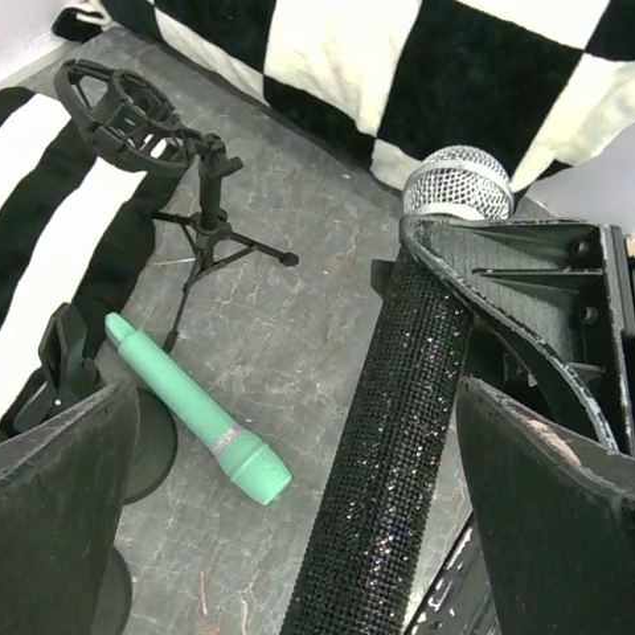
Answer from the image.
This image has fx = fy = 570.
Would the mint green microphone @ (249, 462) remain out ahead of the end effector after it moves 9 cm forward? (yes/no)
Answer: yes
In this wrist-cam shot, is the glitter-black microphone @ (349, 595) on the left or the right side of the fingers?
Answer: right
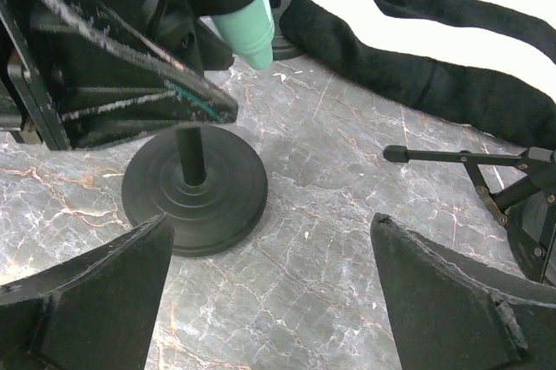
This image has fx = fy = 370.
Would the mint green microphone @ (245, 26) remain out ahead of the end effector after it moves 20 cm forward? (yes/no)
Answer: no
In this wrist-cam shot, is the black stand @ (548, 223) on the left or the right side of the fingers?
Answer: right
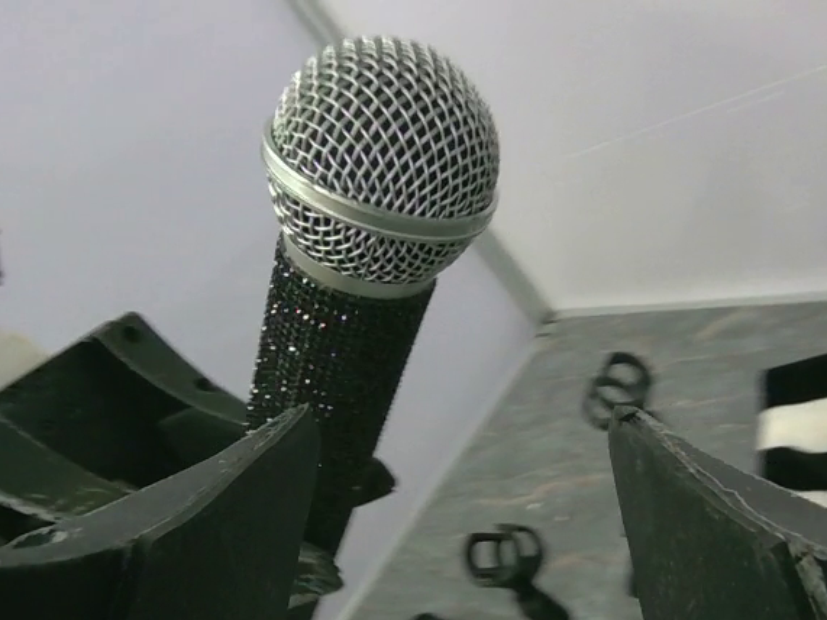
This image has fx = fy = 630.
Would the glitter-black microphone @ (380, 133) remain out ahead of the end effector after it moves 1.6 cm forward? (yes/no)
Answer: yes
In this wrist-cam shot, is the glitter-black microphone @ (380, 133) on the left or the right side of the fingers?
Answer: left
